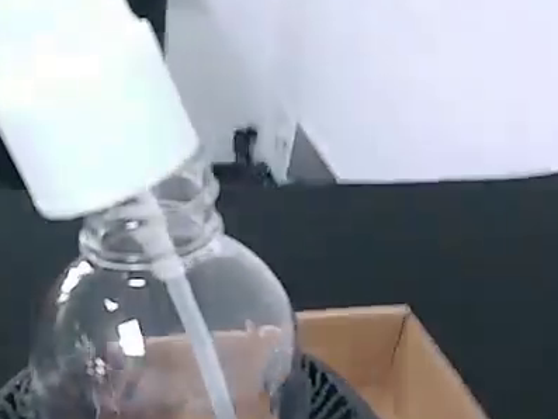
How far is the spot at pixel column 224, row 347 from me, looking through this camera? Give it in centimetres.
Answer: approximately 9.8cm
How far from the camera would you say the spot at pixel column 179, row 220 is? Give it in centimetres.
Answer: approximately 9.7cm
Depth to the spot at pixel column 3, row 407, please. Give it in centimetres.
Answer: approximately 10.0cm
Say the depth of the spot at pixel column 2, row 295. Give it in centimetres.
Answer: approximately 34.2cm
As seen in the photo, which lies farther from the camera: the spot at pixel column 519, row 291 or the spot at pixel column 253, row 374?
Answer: the spot at pixel column 519, row 291
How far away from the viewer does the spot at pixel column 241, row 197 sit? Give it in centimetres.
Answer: approximately 45.7cm
